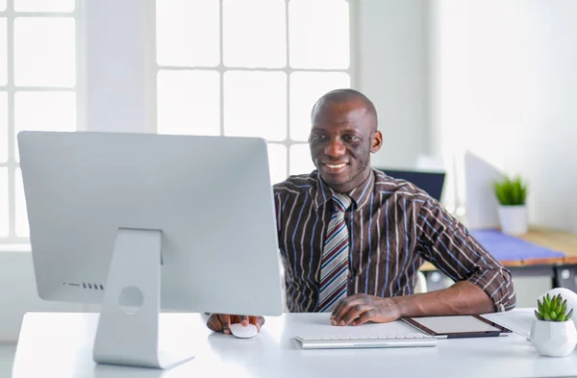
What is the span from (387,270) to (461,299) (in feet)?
0.88

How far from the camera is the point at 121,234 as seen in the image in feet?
5.44

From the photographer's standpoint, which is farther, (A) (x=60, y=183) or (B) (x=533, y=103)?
(B) (x=533, y=103)

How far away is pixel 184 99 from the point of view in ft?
16.6

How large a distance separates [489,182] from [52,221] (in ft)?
9.09

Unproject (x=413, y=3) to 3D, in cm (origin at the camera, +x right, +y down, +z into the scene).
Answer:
(75, -111, 509)

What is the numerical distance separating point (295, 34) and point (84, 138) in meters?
3.64

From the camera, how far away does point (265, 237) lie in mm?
1606

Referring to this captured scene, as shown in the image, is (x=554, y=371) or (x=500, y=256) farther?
(x=500, y=256)

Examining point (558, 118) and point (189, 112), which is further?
point (189, 112)

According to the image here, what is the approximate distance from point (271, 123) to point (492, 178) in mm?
1555

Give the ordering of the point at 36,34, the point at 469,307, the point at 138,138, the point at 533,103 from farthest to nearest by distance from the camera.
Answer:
the point at 36,34 > the point at 533,103 > the point at 469,307 > the point at 138,138

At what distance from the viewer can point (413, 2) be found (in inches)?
200

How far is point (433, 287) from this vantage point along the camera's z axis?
3.20 metres

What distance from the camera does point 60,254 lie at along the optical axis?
68.6 inches

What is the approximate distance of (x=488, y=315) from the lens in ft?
7.01

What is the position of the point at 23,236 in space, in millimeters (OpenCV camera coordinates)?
(-1538, 274, 4953)

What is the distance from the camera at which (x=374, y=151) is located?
2.40m

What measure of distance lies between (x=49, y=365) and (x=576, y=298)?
1.13 metres

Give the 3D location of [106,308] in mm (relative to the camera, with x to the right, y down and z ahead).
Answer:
(-352, 230, 1646)

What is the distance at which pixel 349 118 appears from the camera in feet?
7.40

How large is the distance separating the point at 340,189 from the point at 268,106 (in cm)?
284

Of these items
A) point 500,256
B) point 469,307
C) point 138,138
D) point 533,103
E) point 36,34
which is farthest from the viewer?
point 36,34
